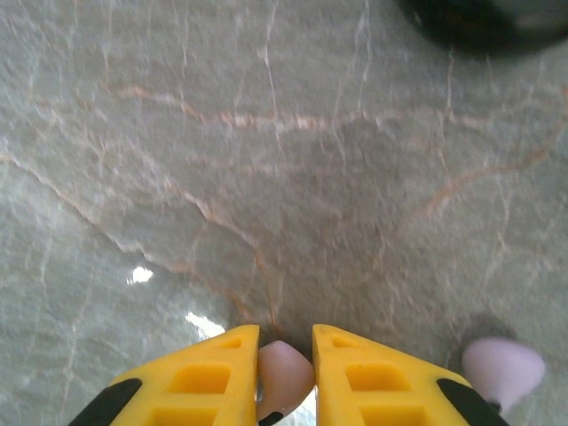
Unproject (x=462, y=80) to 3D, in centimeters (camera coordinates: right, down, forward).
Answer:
(4.1, -3.0, 8.0)

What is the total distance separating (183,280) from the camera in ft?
0.32

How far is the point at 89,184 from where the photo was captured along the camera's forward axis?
0.10 m

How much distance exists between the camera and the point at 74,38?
9.4cm

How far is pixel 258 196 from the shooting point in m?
0.09

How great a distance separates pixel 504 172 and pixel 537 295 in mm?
31

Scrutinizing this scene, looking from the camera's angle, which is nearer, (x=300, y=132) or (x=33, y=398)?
(x=300, y=132)

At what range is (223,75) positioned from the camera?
8.9 centimetres

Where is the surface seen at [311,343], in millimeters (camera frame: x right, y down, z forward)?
(7, 36, 94)

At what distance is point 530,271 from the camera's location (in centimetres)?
8.3

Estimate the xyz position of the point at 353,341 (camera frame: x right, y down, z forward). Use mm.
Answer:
(15, 30, 79)

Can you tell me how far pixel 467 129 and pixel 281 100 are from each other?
45 millimetres

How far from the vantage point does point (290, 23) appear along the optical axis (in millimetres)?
85

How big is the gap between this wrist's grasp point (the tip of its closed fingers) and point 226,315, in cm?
1.9

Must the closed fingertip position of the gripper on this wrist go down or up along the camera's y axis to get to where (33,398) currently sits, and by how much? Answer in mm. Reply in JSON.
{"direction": "down", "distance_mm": 27}

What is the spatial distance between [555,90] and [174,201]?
97 millimetres

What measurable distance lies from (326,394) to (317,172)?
5.0 cm

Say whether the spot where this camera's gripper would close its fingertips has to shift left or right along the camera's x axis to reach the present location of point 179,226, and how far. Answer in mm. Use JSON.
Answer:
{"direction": "left", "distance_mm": 30}

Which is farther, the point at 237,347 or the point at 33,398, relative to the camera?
the point at 33,398

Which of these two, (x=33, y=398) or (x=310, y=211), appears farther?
(x=33, y=398)

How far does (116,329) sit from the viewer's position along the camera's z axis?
104 millimetres

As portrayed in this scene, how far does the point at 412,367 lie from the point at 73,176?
0.10 metres

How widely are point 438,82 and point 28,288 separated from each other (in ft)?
0.43

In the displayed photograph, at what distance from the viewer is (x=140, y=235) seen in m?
0.10

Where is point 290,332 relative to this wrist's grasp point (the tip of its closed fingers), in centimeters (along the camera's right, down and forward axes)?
(0.0, -0.2, 0.2)
